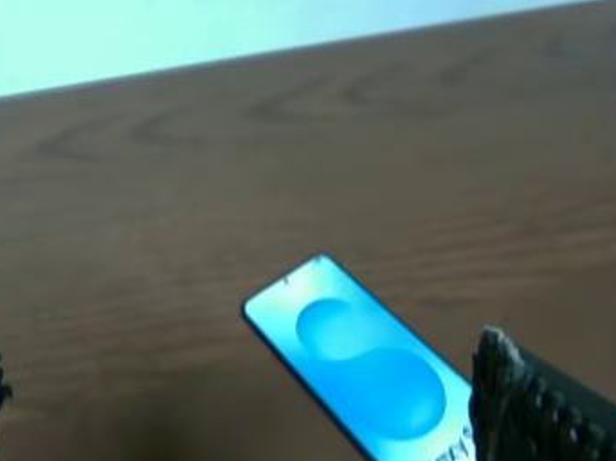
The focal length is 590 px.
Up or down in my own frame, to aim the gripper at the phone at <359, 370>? For pointing at the phone at <359, 370>, the required vertical shift in gripper coordinates is down.
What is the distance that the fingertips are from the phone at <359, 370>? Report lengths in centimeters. Measured at the fingertips, my distance to the phone at <359, 370> is 26.9 cm.
